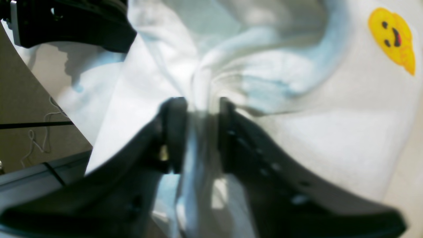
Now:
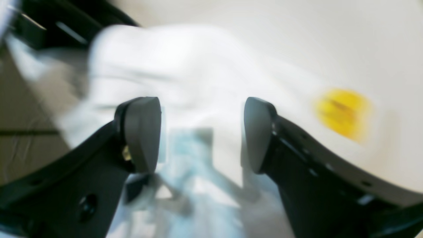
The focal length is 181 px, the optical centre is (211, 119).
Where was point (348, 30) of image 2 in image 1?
out of view
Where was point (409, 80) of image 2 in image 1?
out of view
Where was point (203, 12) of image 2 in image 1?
out of view
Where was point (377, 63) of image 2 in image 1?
out of view
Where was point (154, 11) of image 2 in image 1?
out of view
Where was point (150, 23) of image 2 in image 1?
out of view
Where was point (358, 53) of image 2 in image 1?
out of view
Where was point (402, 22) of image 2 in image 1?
out of view
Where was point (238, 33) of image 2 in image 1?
out of view
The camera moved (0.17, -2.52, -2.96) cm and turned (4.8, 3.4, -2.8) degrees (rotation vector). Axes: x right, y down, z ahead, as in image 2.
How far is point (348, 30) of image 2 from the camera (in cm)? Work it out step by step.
In image 1: out of view, so can't triangulate
Depth ≈ 15.8 cm
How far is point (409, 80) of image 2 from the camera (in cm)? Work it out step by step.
In image 1: out of view, so can't triangulate
Depth ≈ 15.2 cm
